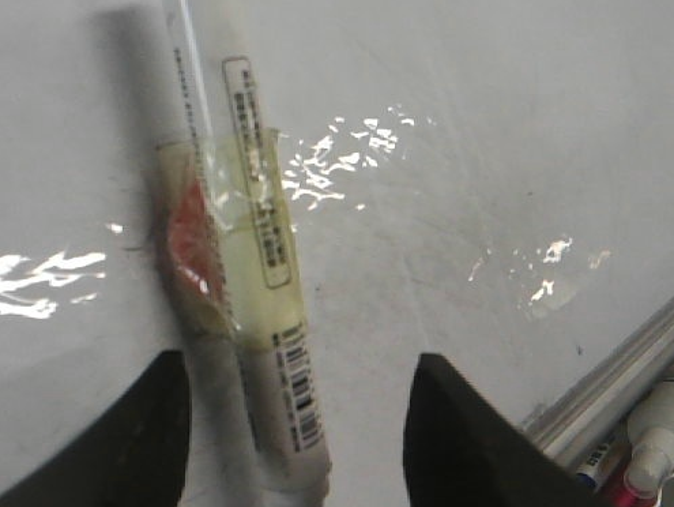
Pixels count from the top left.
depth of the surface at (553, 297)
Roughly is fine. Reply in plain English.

Around 250 mm.

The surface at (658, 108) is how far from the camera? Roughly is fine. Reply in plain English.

308 mm, roughly.

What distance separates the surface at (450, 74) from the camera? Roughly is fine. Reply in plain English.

217 mm.

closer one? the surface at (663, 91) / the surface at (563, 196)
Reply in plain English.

The surface at (563, 196) is closer.

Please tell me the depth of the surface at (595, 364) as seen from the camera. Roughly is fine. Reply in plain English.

Looks like 263 mm.

